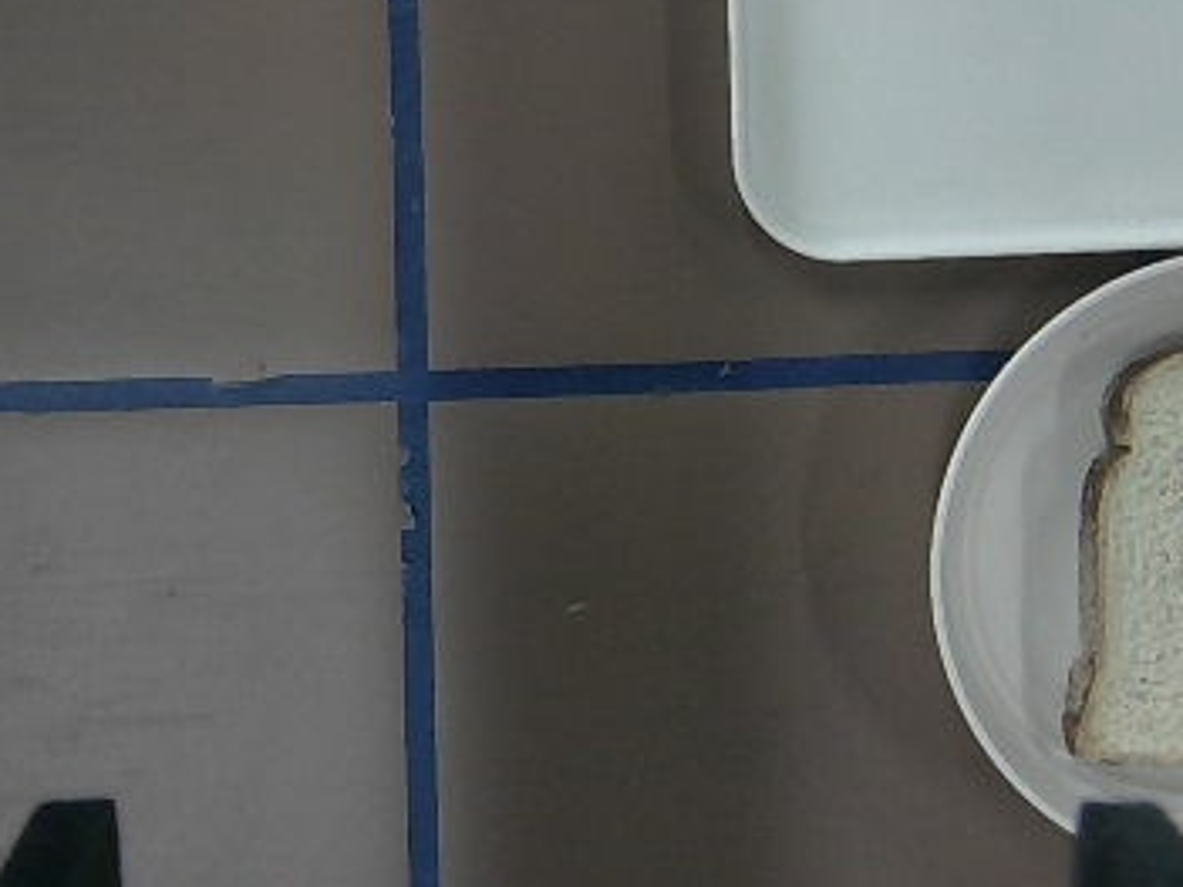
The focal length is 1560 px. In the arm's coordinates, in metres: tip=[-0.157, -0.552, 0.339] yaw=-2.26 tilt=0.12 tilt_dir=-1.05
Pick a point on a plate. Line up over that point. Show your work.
Plate: at (1009, 578)
Spot straight below the gripper: (466, 460)
Gap right in the image ≈ 0.176 m
Gap up in the image ≈ -0.042 m
Image right, in the arm's axes = (cos(yaw), sin(yaw)) = (cos(-2.26), sin(-2.26)) = (-0.636, -0.772)
Image up, in the arm's axes = (-sin(yaw), cos(yaw)) = (0.772, -0.636)
Move = gap right × image right + gap up × image up = 0.176 × (-0.636, -0.772) + (-0.042) × (0.772, -0.636) = (-0.144, -0.109) m
New position = tip + move = (-0.157, -0.552) + (-0.144, -0.109) = (-0.301, -0.661) m
Length of the move = √((-0.144)² + (-0.109)²) = 0.181 m
Lined up already (within 0.02 m)? 0.181 ≥ 0.02, so no
